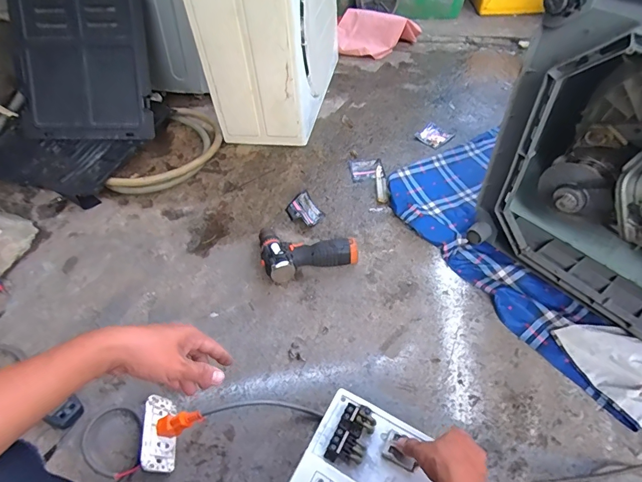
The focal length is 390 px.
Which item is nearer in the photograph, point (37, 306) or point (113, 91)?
point (37, 306)

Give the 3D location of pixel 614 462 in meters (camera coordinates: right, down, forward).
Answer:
(0.446, 0.336, 0.598)

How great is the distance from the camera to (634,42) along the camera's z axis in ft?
1.568

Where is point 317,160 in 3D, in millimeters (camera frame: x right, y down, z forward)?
(-9, -229, 1116)

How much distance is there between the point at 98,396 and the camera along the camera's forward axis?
720 mm

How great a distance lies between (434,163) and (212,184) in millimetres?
592

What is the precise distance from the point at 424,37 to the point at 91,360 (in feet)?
5.395

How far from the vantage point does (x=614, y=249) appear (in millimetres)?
856

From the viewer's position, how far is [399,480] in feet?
1.788

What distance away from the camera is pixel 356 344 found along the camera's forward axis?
0.747 meters

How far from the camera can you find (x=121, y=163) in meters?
1.093

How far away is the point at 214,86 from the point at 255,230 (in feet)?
1.407

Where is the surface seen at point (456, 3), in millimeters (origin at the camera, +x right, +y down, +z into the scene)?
(569, -995, 1652)

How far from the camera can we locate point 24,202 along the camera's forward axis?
42.25 inches

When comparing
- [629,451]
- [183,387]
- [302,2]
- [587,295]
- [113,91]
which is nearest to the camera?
[183,387]

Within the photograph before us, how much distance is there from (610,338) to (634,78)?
0.466 metres

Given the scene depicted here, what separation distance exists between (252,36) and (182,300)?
649 millimetres

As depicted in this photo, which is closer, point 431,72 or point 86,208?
point 86,208

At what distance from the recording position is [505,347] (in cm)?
72.8

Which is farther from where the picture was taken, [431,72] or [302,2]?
[431,72]

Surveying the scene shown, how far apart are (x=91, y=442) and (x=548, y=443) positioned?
74.3cm

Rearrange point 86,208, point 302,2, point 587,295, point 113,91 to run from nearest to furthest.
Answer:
point 587,295 → point 302,2 → point 86,208 → point 113,91

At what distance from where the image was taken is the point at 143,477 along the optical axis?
626 mm
